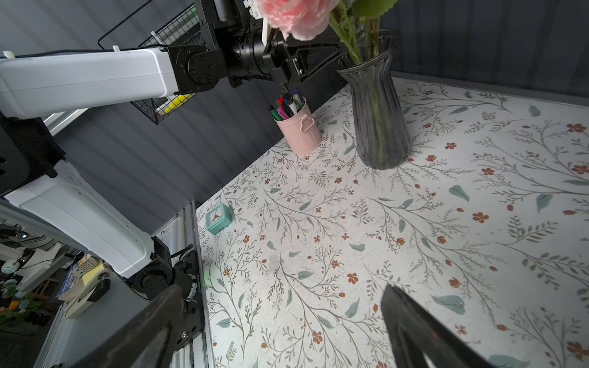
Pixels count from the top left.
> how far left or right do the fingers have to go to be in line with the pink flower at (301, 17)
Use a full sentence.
The lateral move that lines the hand up with the pink flower at (301, 17) is 1.2 centimetres right.
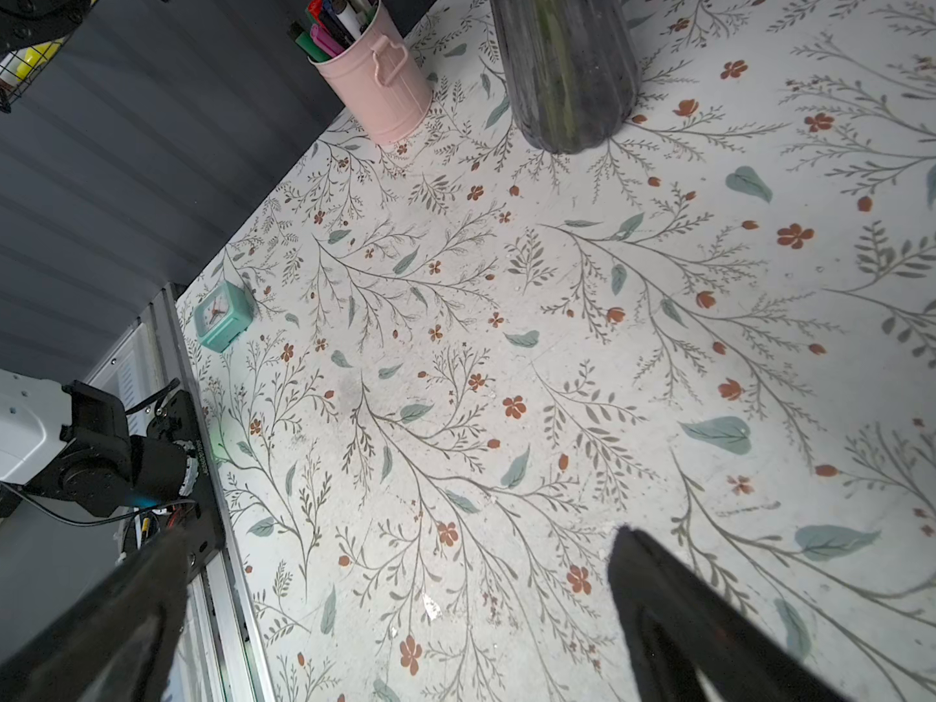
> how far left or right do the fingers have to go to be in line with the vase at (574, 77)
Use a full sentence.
The lateral move that lines the hand up with the vase at (574, 77) is 12.1 centimetres right.
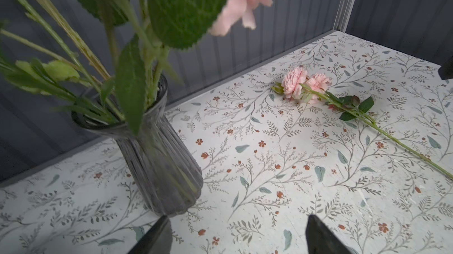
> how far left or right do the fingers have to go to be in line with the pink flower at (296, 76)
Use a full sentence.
The lateral move that lines the hand up with the pink flower at (296, 76) is 14.0 centimetres right.
